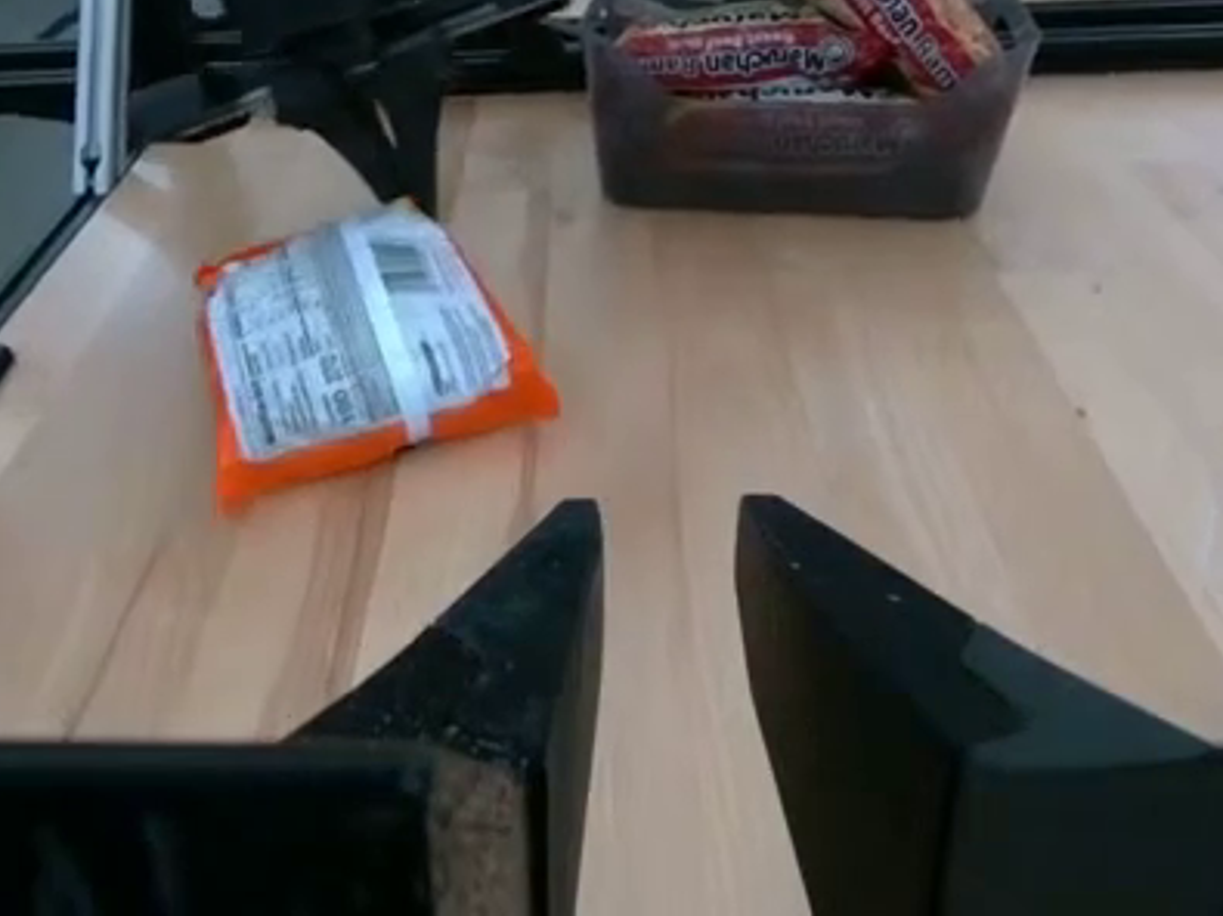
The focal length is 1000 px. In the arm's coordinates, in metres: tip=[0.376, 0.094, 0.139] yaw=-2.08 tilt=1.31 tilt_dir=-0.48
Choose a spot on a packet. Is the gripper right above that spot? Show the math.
Packet: pixel (354, 354)
Going straight down, the gripper lands: below the image
Offset right in the image ~ -0.095 m
Offset up in the image ~ 0.203 m
Image right, in the arm's axes = (cos(yaw), sin(yaw)) = (cos(-2.08), sin(-2.08)) = (-0.487, -0.873)
Image up, in the arm's axes = (-sin(yaw), cos(yaw)) = (0.873, -0.487)
Move = offset right * image right + offset up * image up = -0.095 * (-0.487, -0.873) + 0.203 * (0.873, -0.487) = (0.223, -0.016) m
New position = tip + move = (0.376, 0.094) + (0.223, -0.016) = (0.599, 0.078) m
Distance to move = sqrt(0.223**2 + (-0.016)**2) = 0.224 m
Lined up (within 0.02 m)? 0.224 >= 0.02, so no
